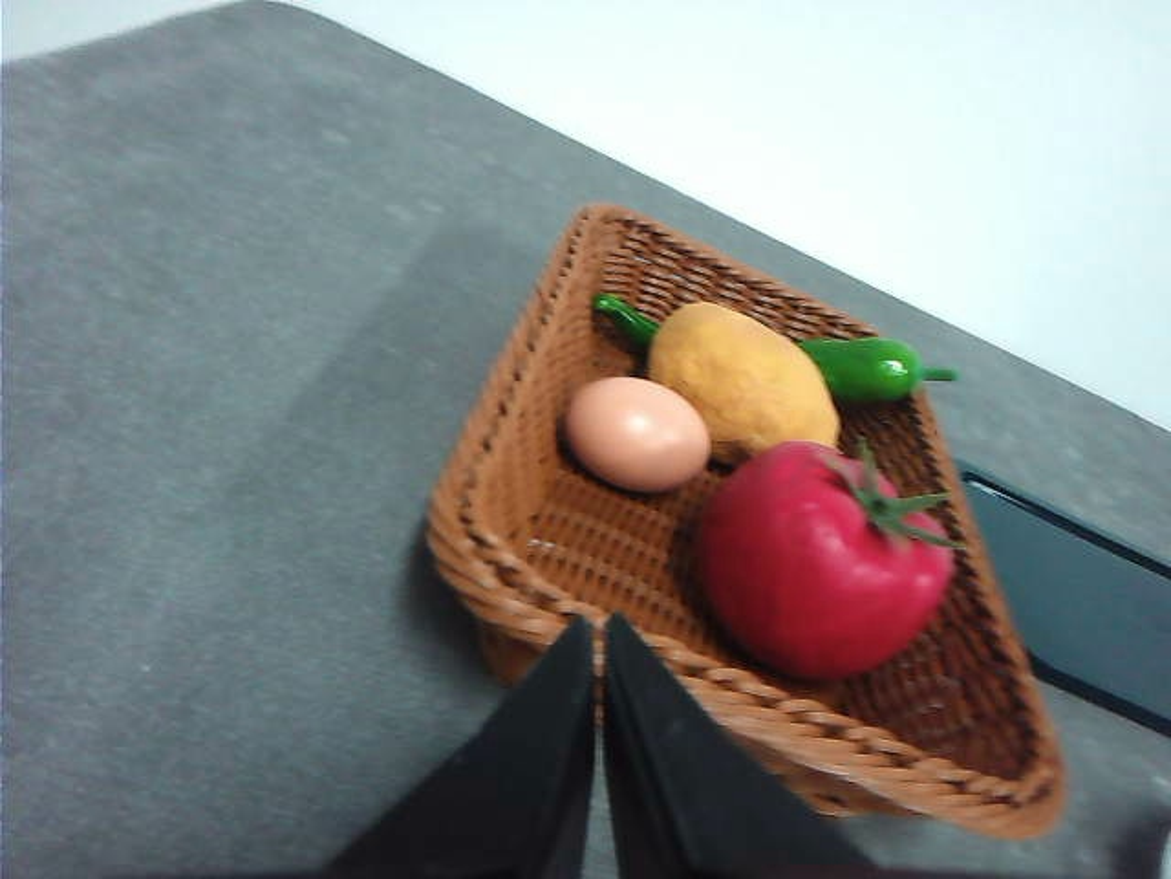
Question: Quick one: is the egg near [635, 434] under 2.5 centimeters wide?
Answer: No

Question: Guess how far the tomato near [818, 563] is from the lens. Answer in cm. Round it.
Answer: Somewhere near 25 centimeters.

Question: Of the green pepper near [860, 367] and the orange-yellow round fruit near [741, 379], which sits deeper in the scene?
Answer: The green pepper is more distant.

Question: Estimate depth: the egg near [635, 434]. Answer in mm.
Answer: Looks like 310 millimeters.

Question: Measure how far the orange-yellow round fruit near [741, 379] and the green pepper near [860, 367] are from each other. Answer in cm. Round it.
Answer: roughly 9 centimeters

